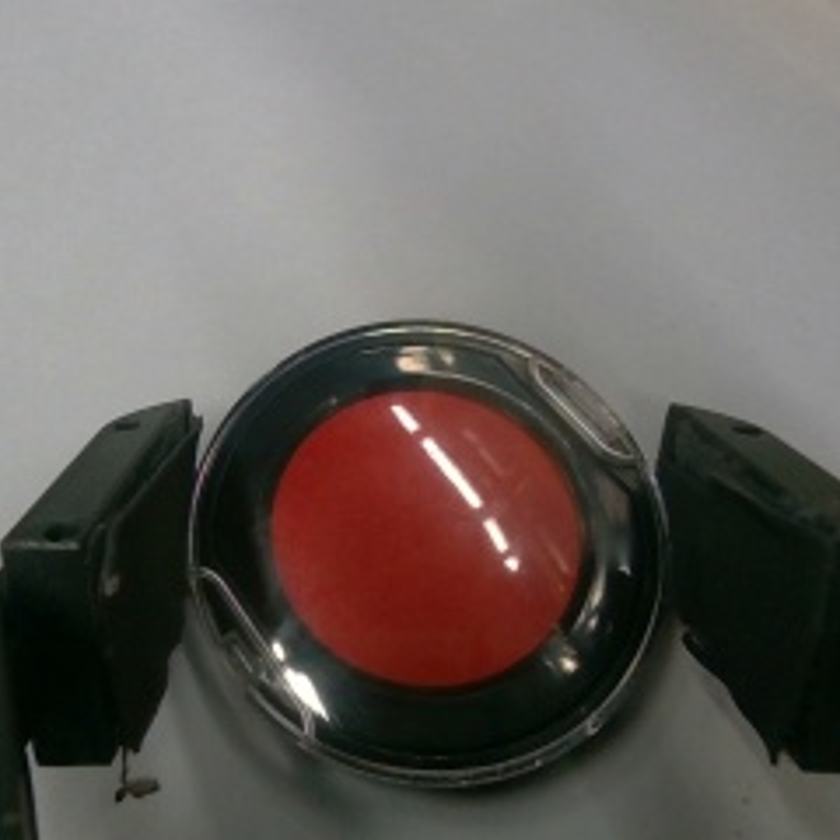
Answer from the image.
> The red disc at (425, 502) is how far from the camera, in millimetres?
86 millimetres
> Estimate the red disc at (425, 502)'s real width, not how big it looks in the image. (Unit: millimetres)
34 millimetres
